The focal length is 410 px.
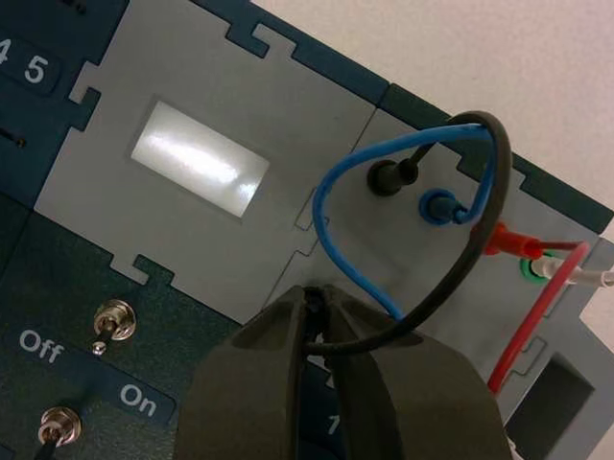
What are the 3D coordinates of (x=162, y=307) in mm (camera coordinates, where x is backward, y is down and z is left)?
(-162, 31, 58)

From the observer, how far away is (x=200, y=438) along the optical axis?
6.8cm

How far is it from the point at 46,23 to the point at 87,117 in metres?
0.037

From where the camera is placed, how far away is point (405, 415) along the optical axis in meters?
0.070

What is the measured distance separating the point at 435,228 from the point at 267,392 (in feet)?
0.352

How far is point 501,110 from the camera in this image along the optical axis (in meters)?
0.240

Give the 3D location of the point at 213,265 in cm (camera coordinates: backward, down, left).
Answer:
(-16.0, 1.4, 3.7)

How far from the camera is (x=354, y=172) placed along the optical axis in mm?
156

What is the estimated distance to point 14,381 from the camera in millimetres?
166

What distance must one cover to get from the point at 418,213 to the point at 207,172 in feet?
0.270

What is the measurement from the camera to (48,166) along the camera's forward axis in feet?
0.507

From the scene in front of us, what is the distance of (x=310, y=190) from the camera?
0.514ft

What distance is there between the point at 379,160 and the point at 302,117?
0.033 metres

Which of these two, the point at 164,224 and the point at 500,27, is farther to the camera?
the point at 500,27

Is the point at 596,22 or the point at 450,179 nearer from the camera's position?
the point at 450,179

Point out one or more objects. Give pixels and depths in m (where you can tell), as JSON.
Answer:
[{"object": "blue lead", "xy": [318, 207]}, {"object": "black wire", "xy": [501, 163]}, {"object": "red plug", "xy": [509, 241], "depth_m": 0.139}]

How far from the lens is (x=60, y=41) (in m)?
0.148
